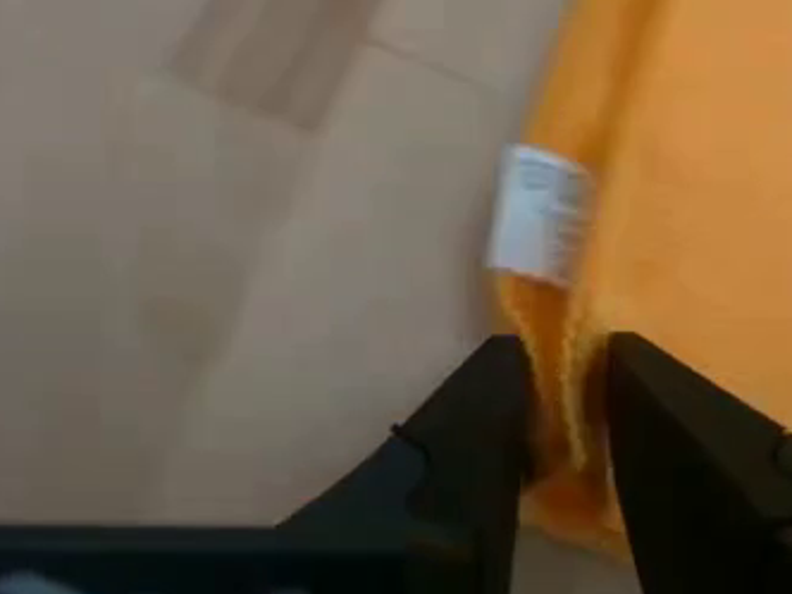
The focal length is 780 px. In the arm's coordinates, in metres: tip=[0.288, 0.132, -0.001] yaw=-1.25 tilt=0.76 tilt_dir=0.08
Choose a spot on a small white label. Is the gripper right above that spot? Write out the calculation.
Small white label: pixel (540, 218)
Going straight down, the gripper lands at: (558, 364)
Offset right in the image ≈ -0.001 m
Offset up in the image ≈ 0.023 m
Image right, in the arm's axes = (cos(yaw), sin(yaw)) = (cos(-1.25), sin(-1.25)) = (0.315, -0.949)
Image up, in the arm's axes = (-sin(yaw), cos(yaw)) = (0.949, 0.315)
Move = offset right × image right + offset up × image up = -0.001 × (0.315, -0.949) + 0.023 × (0.949, 0.315) = (0.022, 0.008) m
Goal = tip + move = (0.288, 0.132) + (0.022, 0.008) = (0.310, 0.140) m
Distance to move = √(0.022² + 0.008²) = 0.023 m
Lined up (within 0.02 m)? 0.023 ≥ 0.02, so no
